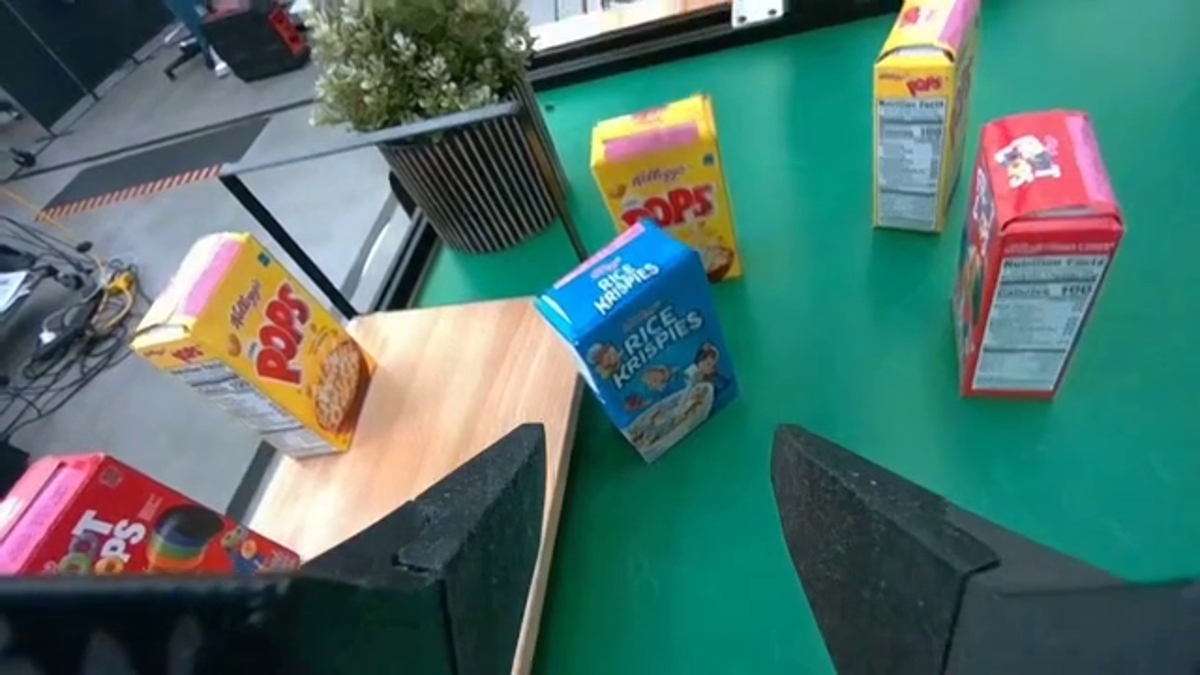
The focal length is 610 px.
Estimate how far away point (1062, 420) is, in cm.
30.1
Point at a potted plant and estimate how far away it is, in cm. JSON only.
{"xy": [422, 59], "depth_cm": 40.8}
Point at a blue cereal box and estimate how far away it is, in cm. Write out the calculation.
Pixel: (627, 308)
Edge pixels: (589, 382), (709, 293)
Apparent size = √((709 - 589)² + (382 - 293)²) = 149 px
Physical size ≈ 7.4 cm
Depth = focal length · physical size / apparent size = 610 · 7.4 / 149 = 30.3 cm
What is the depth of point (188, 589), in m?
0.035
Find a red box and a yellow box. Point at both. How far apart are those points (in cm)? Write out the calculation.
Red box: pixel (1043, 227), depth ≈ 23.3 cm
Yellow box: pixel (239, 334), depth ≈ 31.1 cm
Offset in the image plane ≈ 36.1 cm
Depth offset = 31.1 - 23.3 = 7.8 cm
Straight-line distance = √(offset in the image plane² + depth offset²) = √(36.1² + 7.8²) = 36.9 cm
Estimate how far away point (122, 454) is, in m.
1.896
